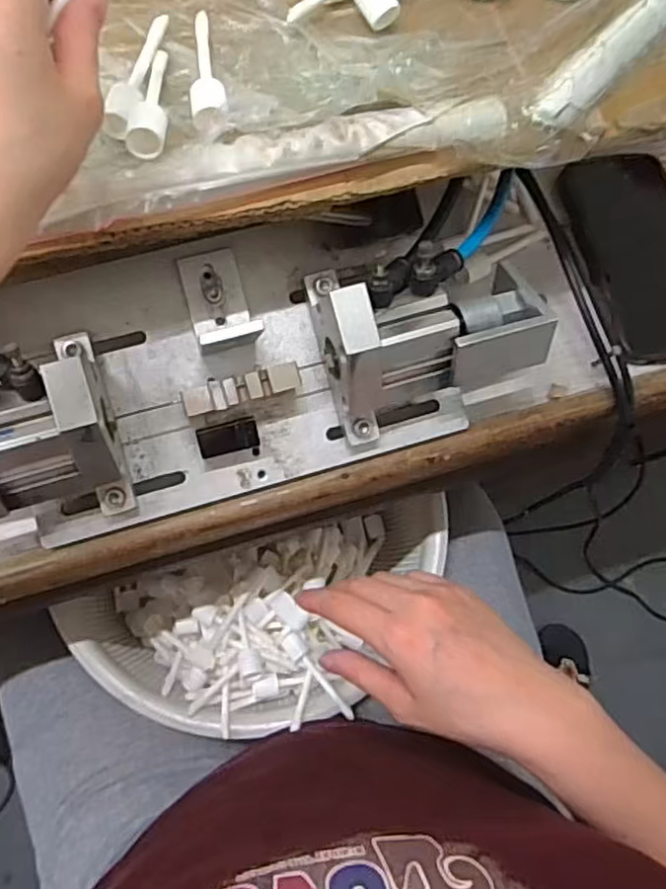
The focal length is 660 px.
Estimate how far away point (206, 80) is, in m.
0.338
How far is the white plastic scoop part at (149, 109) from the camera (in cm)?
33.7
